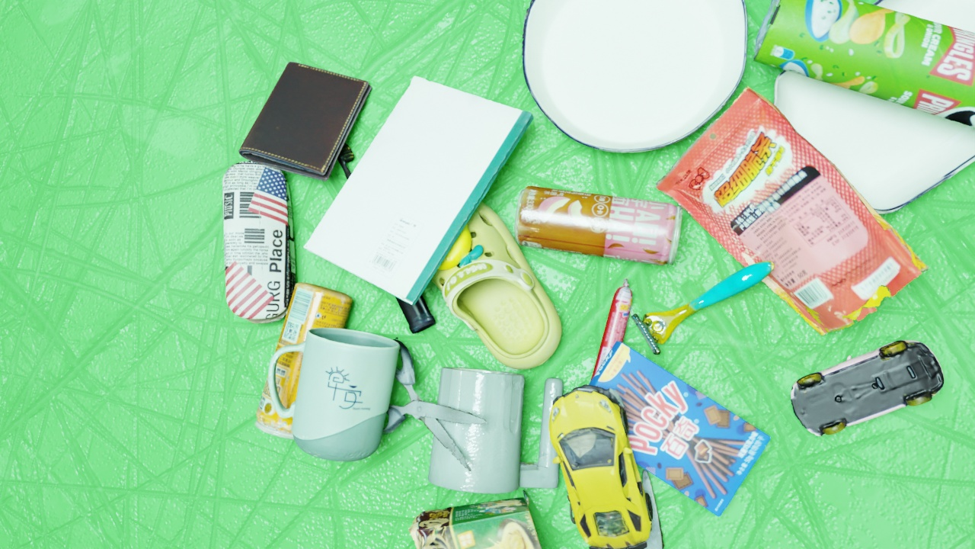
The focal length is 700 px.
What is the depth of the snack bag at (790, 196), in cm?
60.7
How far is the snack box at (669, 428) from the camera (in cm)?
62.7
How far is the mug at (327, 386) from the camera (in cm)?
63.5
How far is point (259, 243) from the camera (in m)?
0.657
